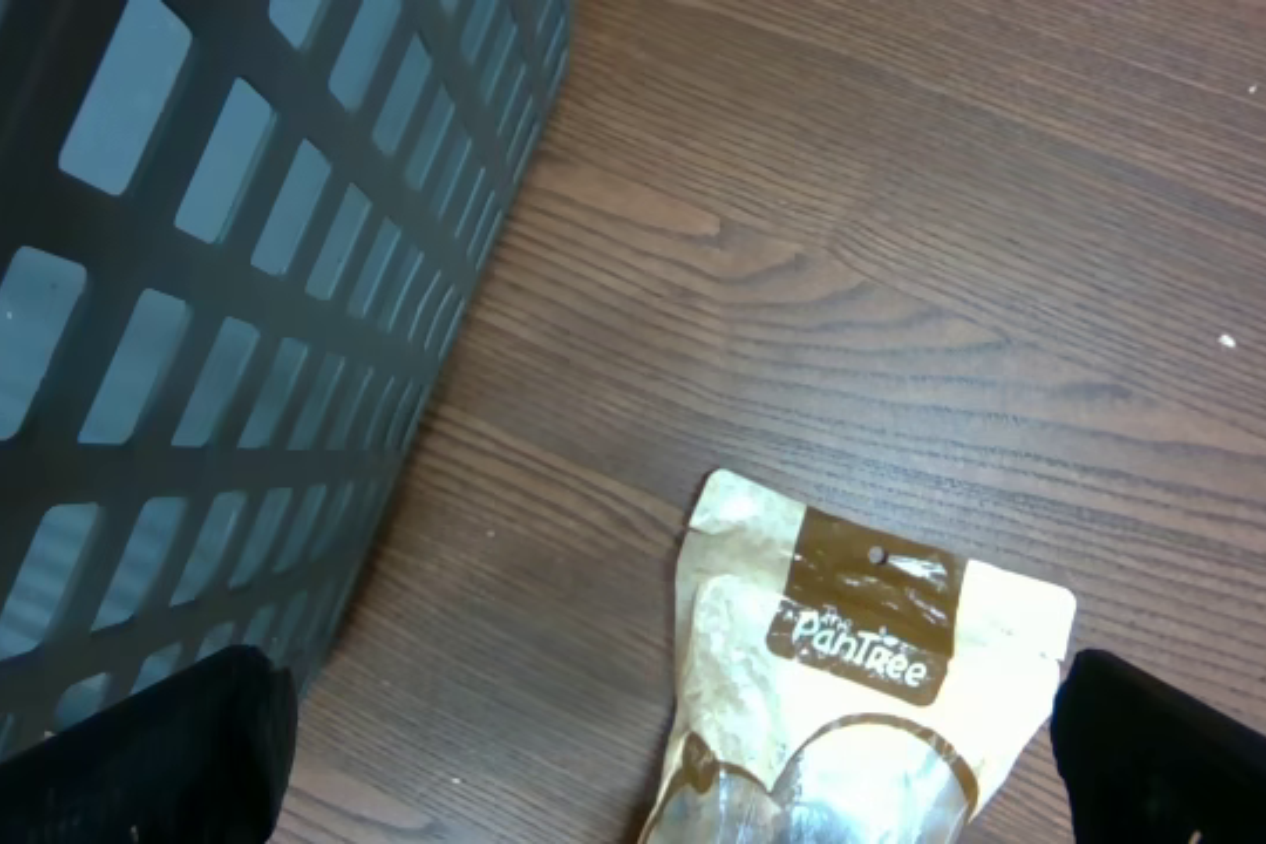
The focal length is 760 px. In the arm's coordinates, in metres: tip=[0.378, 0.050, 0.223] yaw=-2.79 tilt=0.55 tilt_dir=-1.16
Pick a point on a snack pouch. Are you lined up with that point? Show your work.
Snack pouch: pixel (866, 657)
Going straight down, the gripper lands at: (664, 556)
Gap right in the picture ≈ 0.080 m
Gap up in the picture ≈ -0.038 m
Picture right, in the arm's axes = (cos(yaw), sin(yaw)) = (cos(-2.79), sin(-2.79)) = (-0.939, -0.344)
Picture up, in the arm's axes = (-sin(yaw), cos(yaw)) = (0.344, -0.939)
Move = gap right × picture right + gap up × picture up = 0.080 × (-0.939, -0.344) + (-0.038) × (0.344, -0.939) = (-0.088, 0.008) m
New position = tip + move = (0.378, 0.050) + (-0.088, 0.008) = (0.290, 0.058) m
Length of the move = √((-0.088)² + 0.008²) = 0.088 m
Lined up (within 0.02 m)? 0.088 ≥ 0.02, so no
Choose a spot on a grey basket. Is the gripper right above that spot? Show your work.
Grey basket: pixel (177, 280)
Going straight down, the gripper lands at: (664, 556)
Gap right in the picture ≈ -0.079 m
Gap up in the picture ≈ 0.059 m
Picture right, in the arm's axes = (cos(yaw), sin(yaw)) = (cos(-2.79), sin(-2.79)) = (-0.939, -0.344)
Picture up, in the arm's axes = (-sin(yaw), cos(yaw)) = (0.344, -0.939)
Move = gap right × picture right + gap up × picture up = -0.079 × (-0.939, -0.344) + 0.059 × (0.344, -0.939) = (0.094, -0.028) m
New position = tip + move = (0.378, 0.050) + (0.094, -0.028) = (0.472, 0.022) m
Length of the move = √(0.094² + (-0.028)²) = 0.098 m
Lined up (within 0.02 m)? 0.098 ≥ 0.02, so no
